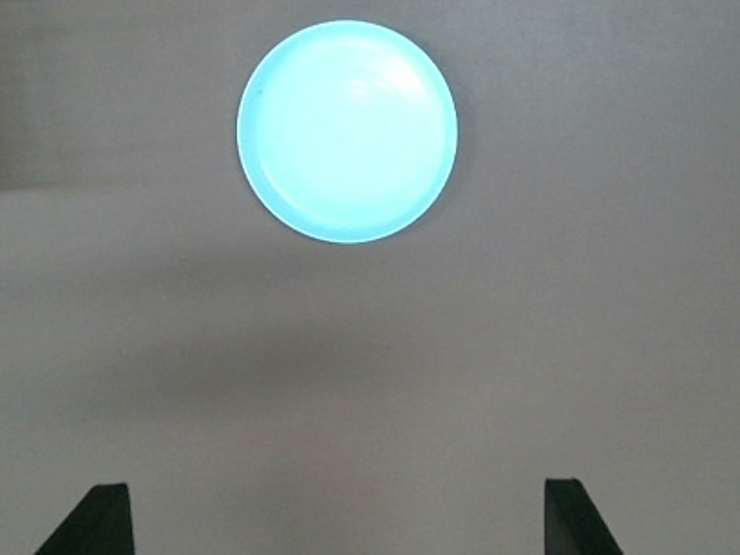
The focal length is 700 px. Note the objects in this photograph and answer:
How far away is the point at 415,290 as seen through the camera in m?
0.623

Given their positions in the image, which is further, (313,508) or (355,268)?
(313,508)

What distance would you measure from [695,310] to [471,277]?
0.202 metres

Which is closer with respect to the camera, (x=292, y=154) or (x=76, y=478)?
(x=292, y=154)

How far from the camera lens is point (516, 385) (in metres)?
0.638

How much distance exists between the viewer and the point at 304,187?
606mm

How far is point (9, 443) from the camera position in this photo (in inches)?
26.32

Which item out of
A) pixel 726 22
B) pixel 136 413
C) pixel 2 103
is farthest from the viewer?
pixel 136 413

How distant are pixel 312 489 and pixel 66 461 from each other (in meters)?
0.233

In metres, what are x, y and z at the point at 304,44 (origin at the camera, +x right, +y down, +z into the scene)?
(-0.054, -0.195, 0.577)

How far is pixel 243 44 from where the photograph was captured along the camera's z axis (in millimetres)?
584

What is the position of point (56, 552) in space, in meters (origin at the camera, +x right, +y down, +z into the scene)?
(-0.054, 0.048, 0.124)

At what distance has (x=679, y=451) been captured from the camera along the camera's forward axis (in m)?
0.646

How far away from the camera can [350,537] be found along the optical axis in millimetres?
677

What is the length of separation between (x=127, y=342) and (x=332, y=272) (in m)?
0.198

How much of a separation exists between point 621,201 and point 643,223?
0.028 metres

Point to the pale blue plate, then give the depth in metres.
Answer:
(348,132), 0.595 metres

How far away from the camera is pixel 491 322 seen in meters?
0.627
